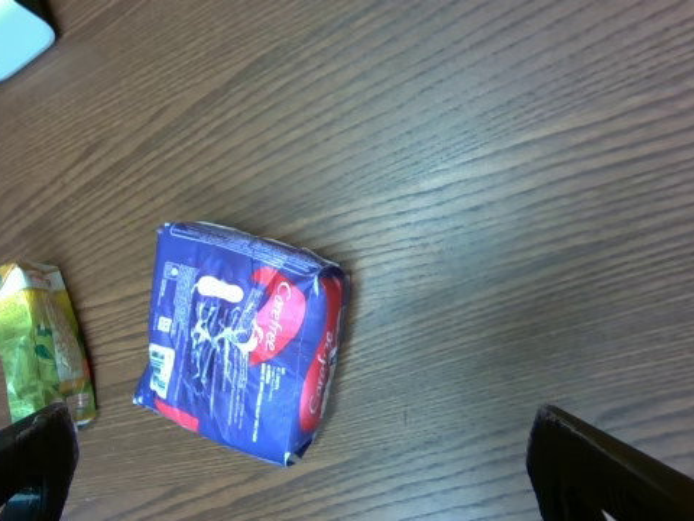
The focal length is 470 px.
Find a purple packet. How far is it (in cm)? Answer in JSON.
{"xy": [250, 295], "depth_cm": 27.3}
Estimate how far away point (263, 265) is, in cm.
27.4
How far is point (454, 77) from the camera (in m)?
0.290
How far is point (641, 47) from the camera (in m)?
0.257
